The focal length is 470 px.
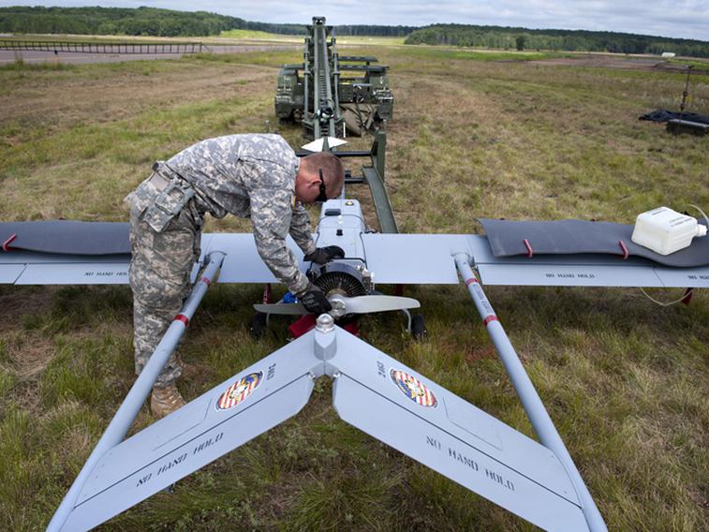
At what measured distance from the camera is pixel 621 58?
76.8 meters

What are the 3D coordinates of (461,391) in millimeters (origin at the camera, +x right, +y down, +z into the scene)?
(926, 1095, 4144)

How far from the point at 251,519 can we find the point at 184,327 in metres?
1.38

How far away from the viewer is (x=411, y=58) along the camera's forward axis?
59149mm

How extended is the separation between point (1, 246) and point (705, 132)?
61.1 feet

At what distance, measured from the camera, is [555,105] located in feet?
71.0

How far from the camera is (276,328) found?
5010 mm

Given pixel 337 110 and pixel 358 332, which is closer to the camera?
pixel 358 332

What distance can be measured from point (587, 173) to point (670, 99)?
16807 millimetres

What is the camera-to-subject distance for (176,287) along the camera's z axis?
390 centimetres

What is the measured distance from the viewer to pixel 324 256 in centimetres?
439

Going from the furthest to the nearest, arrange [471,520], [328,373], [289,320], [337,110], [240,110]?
1. [240,110]
2. [337,110]
3. [289,320]
4. [471,520]
5. [328,373]

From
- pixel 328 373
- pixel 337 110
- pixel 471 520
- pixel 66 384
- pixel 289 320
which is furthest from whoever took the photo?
pixel 337 110

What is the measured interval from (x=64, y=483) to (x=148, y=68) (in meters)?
36.6

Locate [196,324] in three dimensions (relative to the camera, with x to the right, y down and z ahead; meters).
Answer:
(-1.75, 0.65, 5.20)

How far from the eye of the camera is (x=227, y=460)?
11.5 ft

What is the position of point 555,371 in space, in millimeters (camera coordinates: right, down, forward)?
(1946, 1020, 4632)

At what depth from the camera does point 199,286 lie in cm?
399

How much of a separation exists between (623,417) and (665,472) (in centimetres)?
59

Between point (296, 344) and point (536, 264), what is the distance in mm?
3402

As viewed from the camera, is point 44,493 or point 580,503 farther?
point 44,493

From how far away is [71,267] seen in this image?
456cm

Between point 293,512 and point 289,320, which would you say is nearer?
point 293,512
